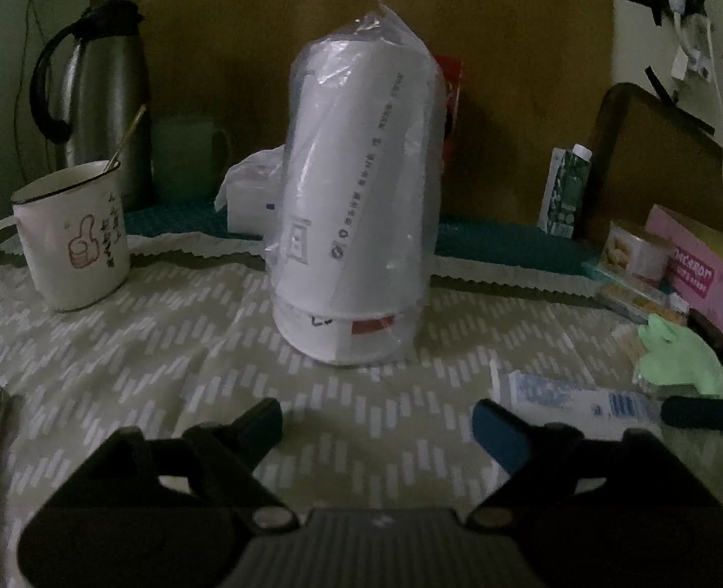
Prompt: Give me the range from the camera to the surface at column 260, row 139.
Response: I'd say 434 mm.

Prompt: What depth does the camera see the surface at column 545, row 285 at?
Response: Approximately 279 mm.

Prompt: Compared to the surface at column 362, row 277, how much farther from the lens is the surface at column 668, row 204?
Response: 279 mm behind.

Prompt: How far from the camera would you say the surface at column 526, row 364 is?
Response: It's about 192 mm away.

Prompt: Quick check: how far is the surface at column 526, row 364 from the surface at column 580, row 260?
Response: It's about 238 mm.

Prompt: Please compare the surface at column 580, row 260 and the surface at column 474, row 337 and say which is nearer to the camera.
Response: the surface at column 474, row 337

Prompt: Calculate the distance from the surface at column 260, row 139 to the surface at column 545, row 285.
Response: It comes to 371 mm.

